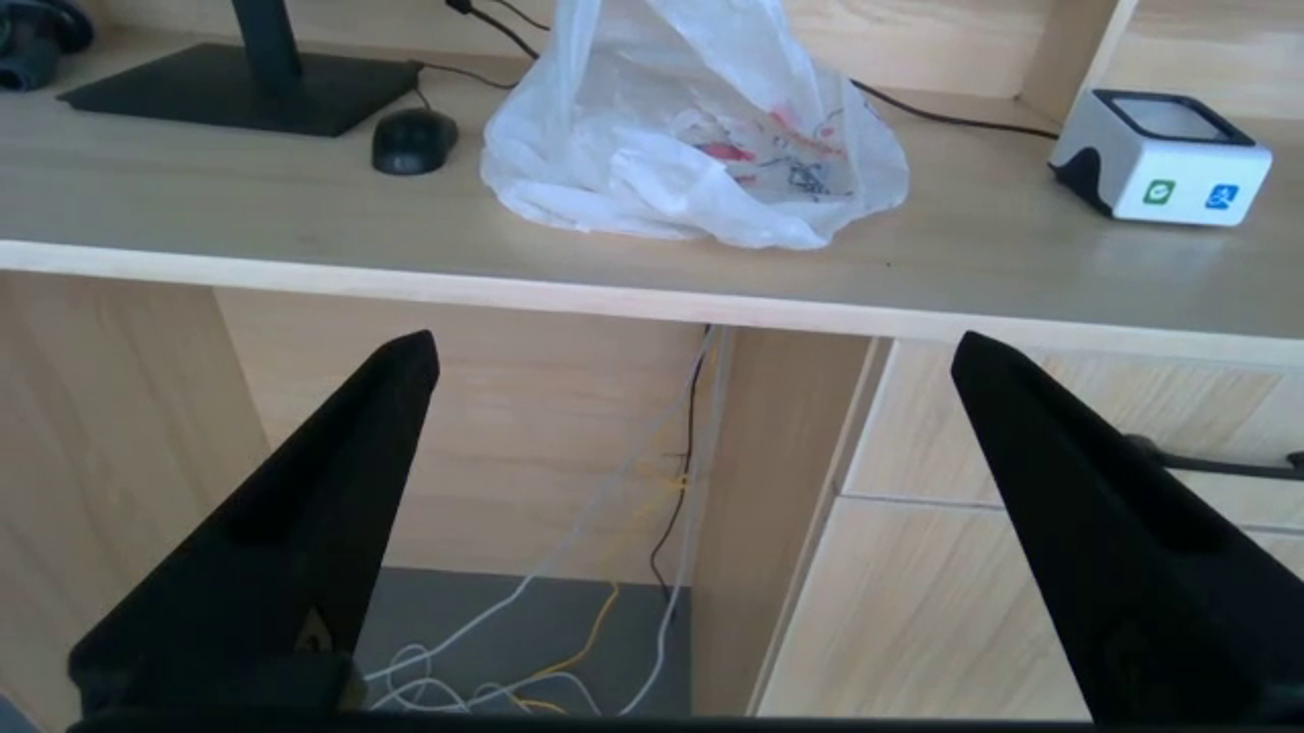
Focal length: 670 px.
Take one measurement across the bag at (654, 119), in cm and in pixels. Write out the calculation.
Real size ≈ 29.3 cm
Opposite edges: (495, 113), (888, 129)
Size in pixels = √((888 - 495)² + (129 - 113)²) = 393 px
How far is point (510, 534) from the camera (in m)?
1.248
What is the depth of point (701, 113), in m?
0.591
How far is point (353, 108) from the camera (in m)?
0.552
